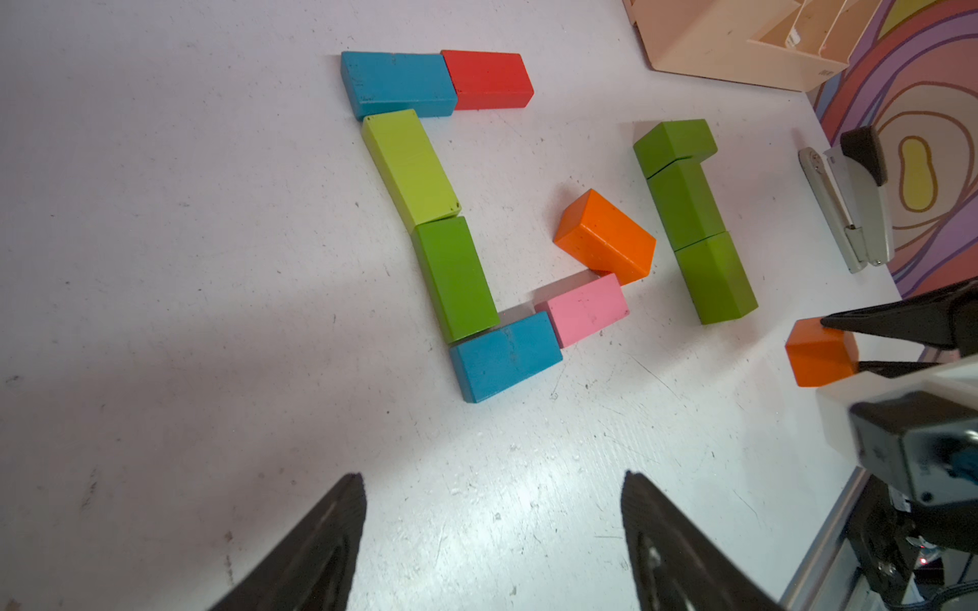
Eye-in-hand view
I want to know how far the orange block at <599, 236> is from the camera.
Answer: About 21.2cm
Where is the dark green block at <463, 304> relative to my fingertips, in my own frame?
Answer: 1.4cm to the left, then 0.5cm up, then 9.8cm forward
Measure the gap from the fingertips to the red block at <490, 79>.
Answer: About 22.3cm
Robot, how far forward along the tool axis is the blue block at <507, 355> from your fingertips?
Answer: About 8.8cm
which direction should the robot hand go, and how much, to face the orange block at <599, 236> straight on
Answer: 6.7cm to the right, then 2.5cm up
